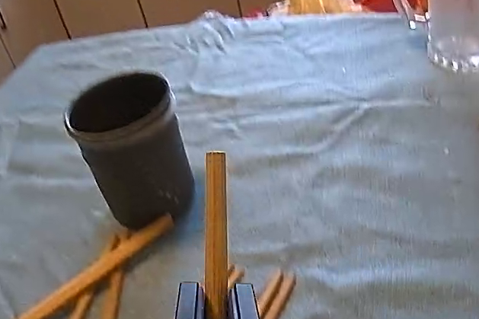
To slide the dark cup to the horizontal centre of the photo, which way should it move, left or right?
right

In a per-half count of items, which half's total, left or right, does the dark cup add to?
left

